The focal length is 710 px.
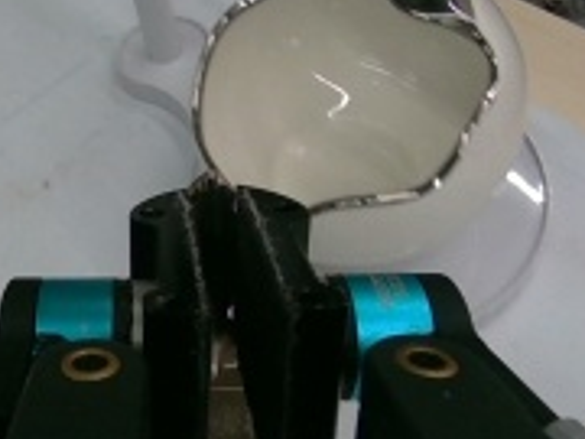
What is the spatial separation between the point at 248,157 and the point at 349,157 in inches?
2.03

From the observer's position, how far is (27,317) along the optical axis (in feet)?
0.27

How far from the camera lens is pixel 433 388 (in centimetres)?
7.0

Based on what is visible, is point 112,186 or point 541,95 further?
point 541,95

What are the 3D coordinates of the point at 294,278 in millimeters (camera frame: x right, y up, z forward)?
(0, -7, 86)

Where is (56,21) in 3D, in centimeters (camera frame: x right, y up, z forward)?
(-15.8, 13.4, 45.6)

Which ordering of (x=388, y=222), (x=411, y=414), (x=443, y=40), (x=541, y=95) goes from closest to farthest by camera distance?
1. (x=411, y=414)
2. (x=388, y=222)
3. (x=443, y=40)
4. (x=541, y=95)

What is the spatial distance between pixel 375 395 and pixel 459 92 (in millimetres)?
258

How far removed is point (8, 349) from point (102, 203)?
30.6cm

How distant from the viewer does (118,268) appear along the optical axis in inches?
13.82

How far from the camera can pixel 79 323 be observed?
0.270 feet

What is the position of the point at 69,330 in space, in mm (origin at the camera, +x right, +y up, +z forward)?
(-27, -13, 81)

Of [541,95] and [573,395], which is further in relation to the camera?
[541,95]

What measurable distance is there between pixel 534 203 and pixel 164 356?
0.30m

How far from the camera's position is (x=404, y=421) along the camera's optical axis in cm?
6.7

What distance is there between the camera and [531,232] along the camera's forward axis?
1.126 ft

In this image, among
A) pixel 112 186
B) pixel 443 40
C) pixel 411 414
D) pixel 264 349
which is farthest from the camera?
pixel 112 186

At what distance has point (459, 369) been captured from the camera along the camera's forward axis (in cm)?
7.4

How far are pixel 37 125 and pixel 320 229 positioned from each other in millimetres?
219

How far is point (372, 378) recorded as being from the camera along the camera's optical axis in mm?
74

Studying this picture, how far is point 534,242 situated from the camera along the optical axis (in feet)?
1.12

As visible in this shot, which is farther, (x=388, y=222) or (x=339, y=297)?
(x=388, y=222)
